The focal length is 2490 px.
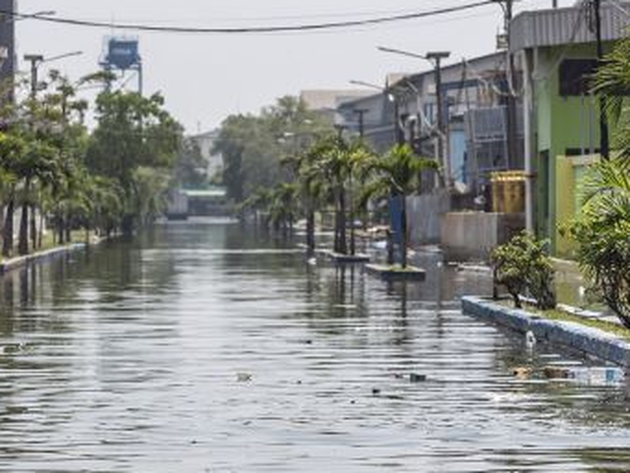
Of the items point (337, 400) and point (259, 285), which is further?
point (259, 285)

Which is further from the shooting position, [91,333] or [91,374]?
[91,333]

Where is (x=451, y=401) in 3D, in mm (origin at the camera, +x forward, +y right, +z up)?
(24260, 1333, -1613)

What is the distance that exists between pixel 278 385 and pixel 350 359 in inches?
193

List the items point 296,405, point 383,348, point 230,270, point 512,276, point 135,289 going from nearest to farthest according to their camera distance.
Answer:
1. point 296,405
2. point 383,348
3. point 512,276
4. point 135,289
5. point 230,270

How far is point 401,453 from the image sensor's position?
18.8m

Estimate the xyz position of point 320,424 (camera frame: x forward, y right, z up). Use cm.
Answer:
(2163, 5, -163)

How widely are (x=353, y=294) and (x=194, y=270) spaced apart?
21.1 metres

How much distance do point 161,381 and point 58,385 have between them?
4.21ft

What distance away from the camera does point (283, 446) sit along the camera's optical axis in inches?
771

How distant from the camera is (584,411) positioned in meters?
23.0

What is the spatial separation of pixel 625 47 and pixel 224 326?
587 inches

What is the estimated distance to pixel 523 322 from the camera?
3903 cm

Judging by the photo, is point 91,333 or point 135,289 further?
point 135,289

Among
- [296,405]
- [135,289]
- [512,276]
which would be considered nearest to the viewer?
[296,405]

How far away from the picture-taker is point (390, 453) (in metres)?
18.8

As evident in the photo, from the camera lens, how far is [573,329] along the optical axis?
34.6 meters

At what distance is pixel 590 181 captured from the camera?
35112mm

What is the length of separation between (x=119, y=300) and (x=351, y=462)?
114 feet

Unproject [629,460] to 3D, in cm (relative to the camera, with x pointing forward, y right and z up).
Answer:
(1819, 230, -164)

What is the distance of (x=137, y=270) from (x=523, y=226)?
42.4 ft

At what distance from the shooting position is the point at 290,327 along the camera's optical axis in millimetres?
40139

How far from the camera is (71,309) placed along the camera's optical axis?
157ft
